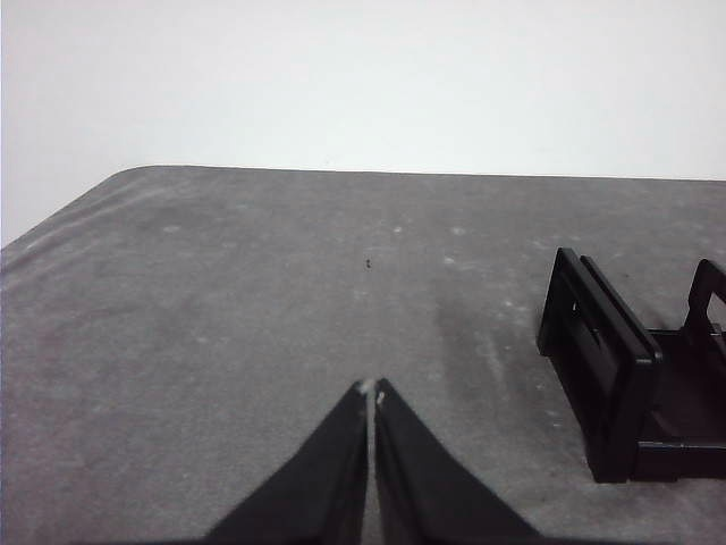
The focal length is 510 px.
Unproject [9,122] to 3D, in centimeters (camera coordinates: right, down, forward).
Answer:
(-50.3, -21.0, 71.7)

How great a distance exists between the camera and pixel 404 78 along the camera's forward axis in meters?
0.675

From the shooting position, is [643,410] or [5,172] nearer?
[643,410]

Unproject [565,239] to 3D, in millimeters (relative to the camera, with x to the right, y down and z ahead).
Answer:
(202, -35, 539)

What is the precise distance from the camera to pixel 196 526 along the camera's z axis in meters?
0.241

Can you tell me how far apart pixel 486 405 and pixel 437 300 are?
0.126m

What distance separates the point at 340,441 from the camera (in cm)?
9.2

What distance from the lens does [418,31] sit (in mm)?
647

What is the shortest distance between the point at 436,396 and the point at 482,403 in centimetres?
2.8

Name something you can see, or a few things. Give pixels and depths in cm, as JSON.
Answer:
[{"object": "rack", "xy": [618, 376], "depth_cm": 24.6}]

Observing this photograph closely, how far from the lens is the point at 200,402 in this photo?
1.032 ft

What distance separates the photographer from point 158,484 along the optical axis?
0.857 ft

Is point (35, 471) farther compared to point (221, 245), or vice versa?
point (221, 245)

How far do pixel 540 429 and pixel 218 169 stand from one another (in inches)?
23.27

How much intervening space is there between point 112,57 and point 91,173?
0.170 metres

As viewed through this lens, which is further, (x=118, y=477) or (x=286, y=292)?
(x=286, y=292)

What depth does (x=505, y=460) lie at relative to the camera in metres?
0.278

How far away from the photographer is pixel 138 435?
0.952ft
